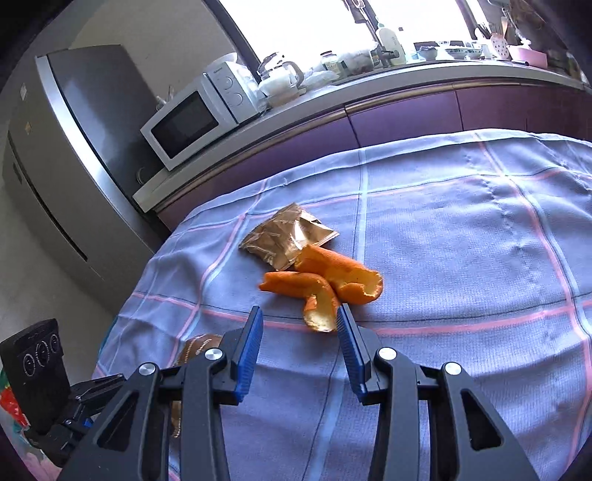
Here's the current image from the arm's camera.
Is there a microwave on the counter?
Yes, there is.
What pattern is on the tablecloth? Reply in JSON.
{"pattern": "plaid"}
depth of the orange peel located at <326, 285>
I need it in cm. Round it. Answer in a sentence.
It's roughly 15 cm from the lens.
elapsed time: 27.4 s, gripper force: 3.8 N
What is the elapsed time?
The elapsed time is 27.4 s.
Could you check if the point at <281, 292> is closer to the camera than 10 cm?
no
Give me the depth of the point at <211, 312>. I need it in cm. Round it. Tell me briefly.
About 21 cm from the camera.
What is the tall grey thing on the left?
A refrigerator.
